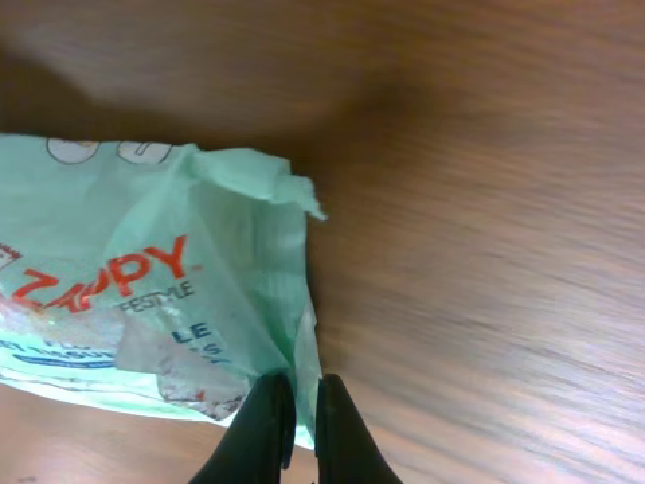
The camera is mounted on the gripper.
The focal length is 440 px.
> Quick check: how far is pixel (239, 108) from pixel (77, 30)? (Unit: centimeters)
~3.9 cm
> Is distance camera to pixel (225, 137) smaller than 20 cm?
yes
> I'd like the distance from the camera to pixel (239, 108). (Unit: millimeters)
~88 mm
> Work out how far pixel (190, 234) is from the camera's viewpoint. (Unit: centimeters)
~8.8 cm
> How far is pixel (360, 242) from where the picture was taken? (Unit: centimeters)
~9.4 cm
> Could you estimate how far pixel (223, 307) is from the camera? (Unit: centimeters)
~9.2 cm
